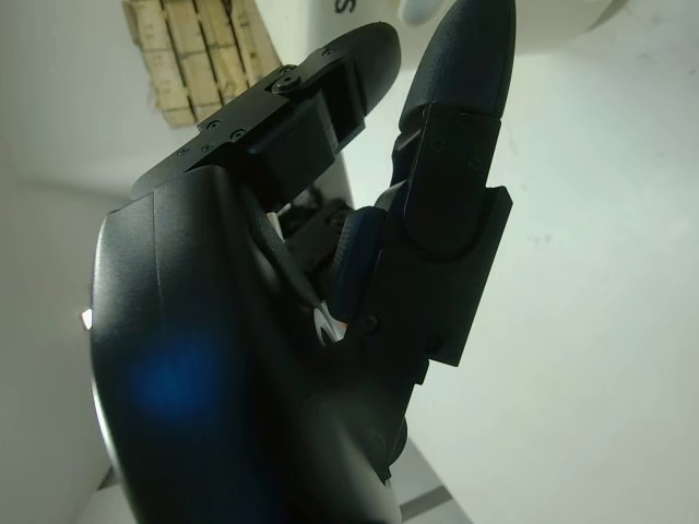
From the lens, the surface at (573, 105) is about 20.4 centimeters away.
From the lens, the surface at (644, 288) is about 19.8 centimeters away.
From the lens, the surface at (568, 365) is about 27.4 centimeters away.
